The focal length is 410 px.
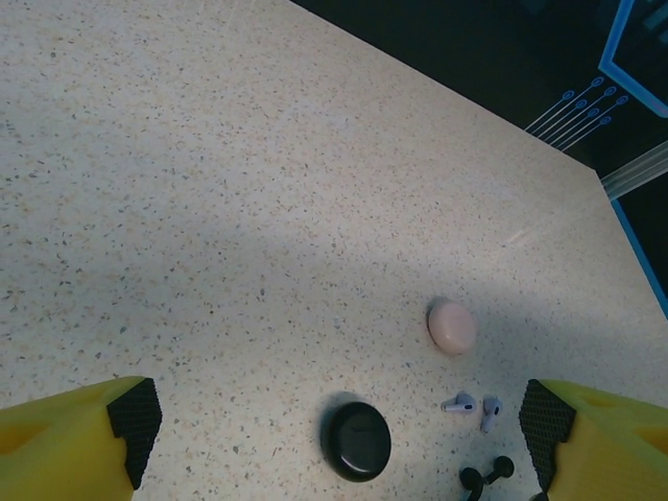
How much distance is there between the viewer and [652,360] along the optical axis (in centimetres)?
57.0

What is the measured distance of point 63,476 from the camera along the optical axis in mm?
62

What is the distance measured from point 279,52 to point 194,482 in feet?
1.355

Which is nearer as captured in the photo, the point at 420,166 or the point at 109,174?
the point at 109,174

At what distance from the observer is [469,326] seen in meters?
0.370

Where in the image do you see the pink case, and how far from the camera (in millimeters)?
(452, 326), 358 millimeters

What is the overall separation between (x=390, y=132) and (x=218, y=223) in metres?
0.269

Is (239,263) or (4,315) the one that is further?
(239,263)

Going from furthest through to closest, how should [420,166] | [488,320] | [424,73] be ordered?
[424,73] → [420,166] → [488,320]

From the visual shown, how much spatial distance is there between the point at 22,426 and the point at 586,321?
59.7 cm

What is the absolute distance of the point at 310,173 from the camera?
0.383 meters

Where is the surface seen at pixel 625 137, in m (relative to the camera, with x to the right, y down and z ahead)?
(0.544, -0.210, 0.749)

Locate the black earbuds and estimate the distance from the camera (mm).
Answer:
(504, 467), 329 mm

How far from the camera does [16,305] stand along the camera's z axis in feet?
0.710

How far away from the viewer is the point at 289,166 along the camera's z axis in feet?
1.224

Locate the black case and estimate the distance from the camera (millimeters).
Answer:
(357, 440), 261 millimeters

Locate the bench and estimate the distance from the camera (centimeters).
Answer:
[209,209], 30.7 centimeters

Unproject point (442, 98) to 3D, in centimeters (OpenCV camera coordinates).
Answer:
(16.2, -22.7, 60.8)

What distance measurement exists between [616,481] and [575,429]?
0.033 feet

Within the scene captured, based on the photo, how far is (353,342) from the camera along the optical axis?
1.048ft

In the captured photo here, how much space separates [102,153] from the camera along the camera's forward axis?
0.928 ft
